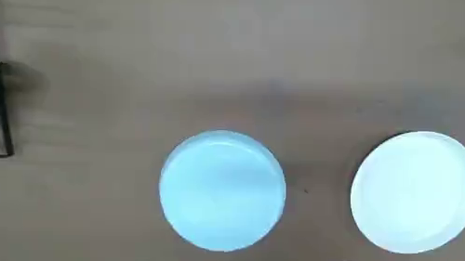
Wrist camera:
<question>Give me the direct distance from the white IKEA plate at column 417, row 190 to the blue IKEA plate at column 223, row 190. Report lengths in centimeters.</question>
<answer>They're about 28.0 centimeters apart.</answer>
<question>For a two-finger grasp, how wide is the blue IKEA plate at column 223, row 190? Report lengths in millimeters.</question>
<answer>roughly 177 millimeters</answer>
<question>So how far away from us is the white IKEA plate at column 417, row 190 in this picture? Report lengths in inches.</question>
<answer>Close to 20.6 inches.</answer>
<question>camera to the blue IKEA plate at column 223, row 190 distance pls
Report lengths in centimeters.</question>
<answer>It's roughly 49.5 centimeters from the lens.</answer>
